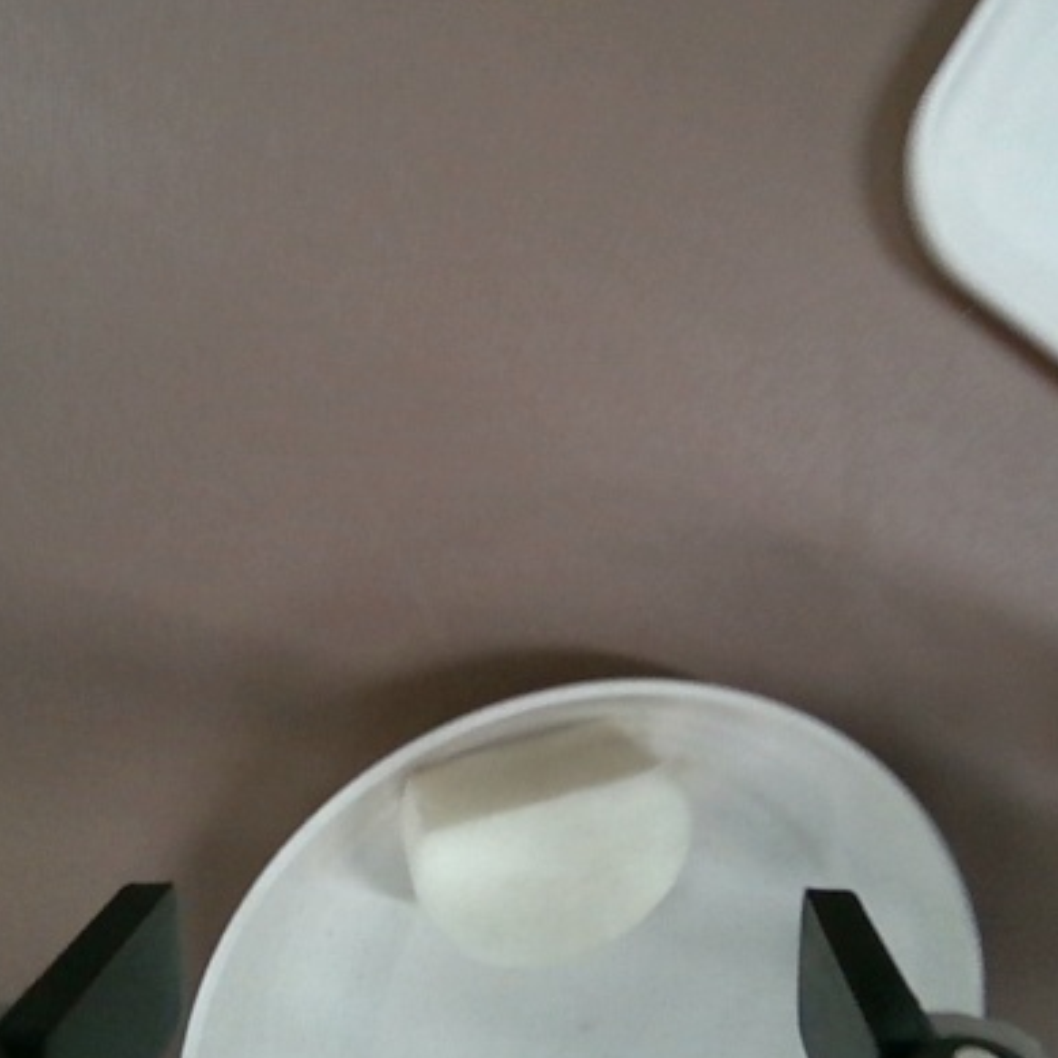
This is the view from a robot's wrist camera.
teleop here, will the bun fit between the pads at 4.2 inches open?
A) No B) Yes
B)
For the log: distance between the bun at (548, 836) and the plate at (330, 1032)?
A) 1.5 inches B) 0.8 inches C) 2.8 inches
C)
